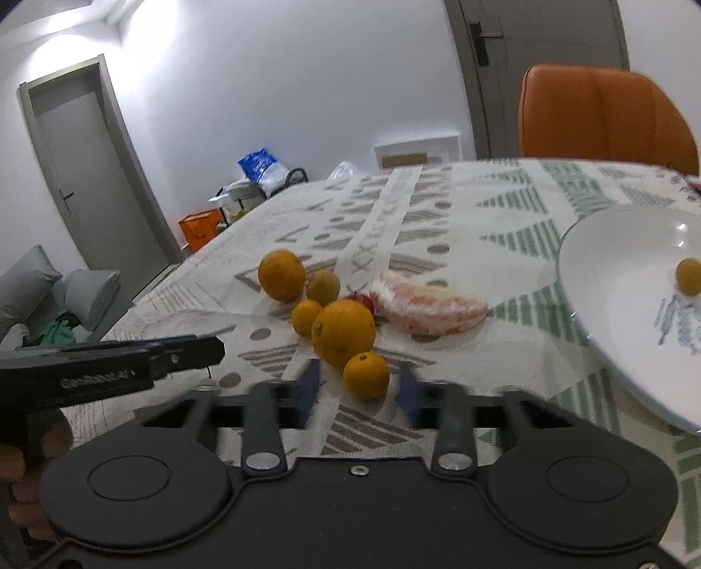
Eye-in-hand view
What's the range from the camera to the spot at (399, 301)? 198 mm.
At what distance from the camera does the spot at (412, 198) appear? 367 mm.
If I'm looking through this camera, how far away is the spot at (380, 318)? 217 mm.
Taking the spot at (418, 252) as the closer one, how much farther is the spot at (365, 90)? 1179 mm.
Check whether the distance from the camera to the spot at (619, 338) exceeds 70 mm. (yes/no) Yes.
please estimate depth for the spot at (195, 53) 1510 mm.
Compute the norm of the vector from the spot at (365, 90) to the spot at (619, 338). 1673 mm.
